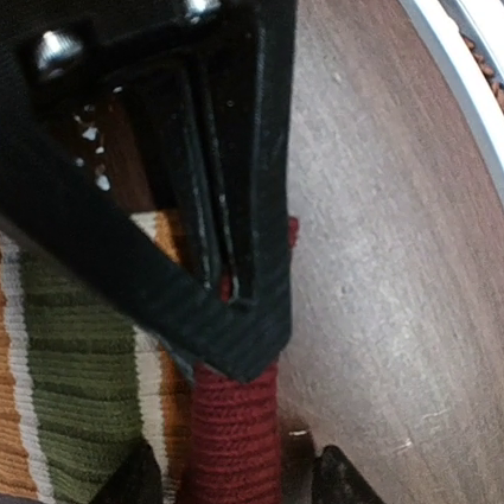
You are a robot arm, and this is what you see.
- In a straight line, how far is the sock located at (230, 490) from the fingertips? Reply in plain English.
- Something like 0.7in.
